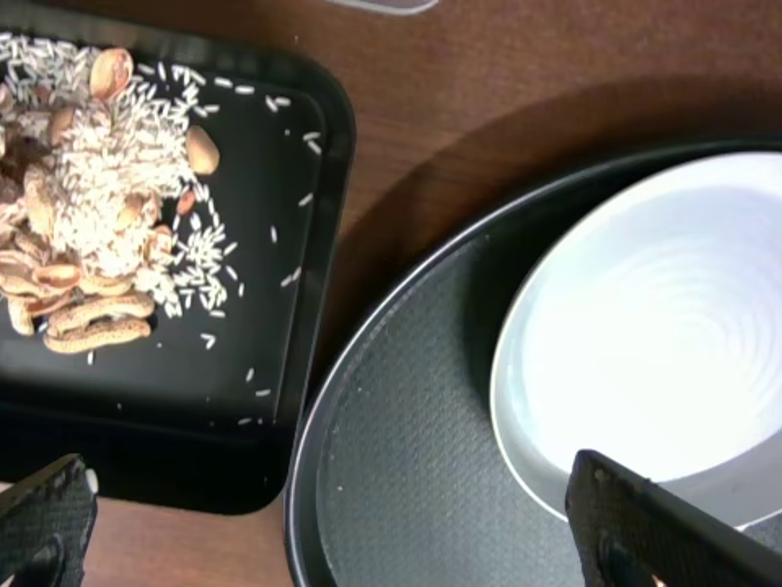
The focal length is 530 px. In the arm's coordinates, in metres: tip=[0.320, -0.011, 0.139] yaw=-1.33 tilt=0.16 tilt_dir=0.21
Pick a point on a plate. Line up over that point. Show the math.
Plate: at (676, 344)
Going straight down, the gripper lands at: (331, 286)
Gap right in the image ~ 0.165 m
Gap up in the image ~ -0.034 m
Image right, in the arm's axes = (cos(yaw), sin(yaw)) = (cos(-1.33), sin(-1.33)) = (0.238, -0.971)
Image up, in the arm's axes = (-sin(yaw), cos(yaw)) = (0.971, 0.238)
Move = gap right * image right + gap up * image up = 0.165 * (0.238, -0.971) + (-0.034) * (0.971, 0.238) = (0.006, -0.168) m
Goal = tip + move = (0.320, -0.011) + (0.006, -0.168) = (0.326, -0.179) m
Distance to move = sqrt(0.006**2 + (-0.168)**2) = 0.168 m
Lined up before moving (within 0.02 m)? 0.168 >= 0.02, so no
